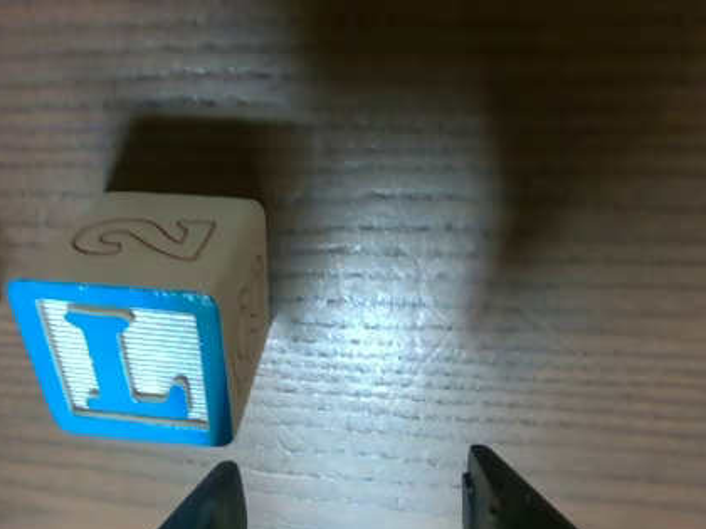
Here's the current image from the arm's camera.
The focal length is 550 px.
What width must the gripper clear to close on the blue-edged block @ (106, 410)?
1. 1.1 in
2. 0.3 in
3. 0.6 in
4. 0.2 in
1.
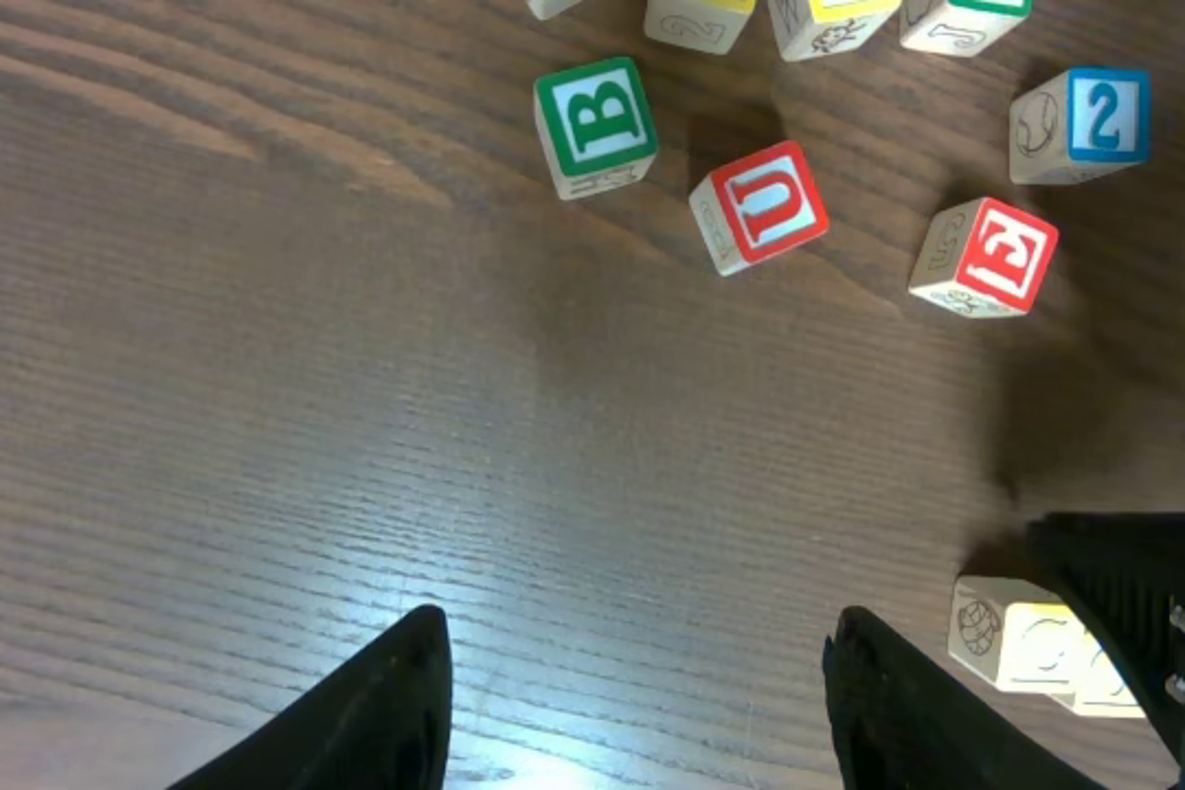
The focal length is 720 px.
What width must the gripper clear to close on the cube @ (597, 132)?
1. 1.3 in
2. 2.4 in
1.
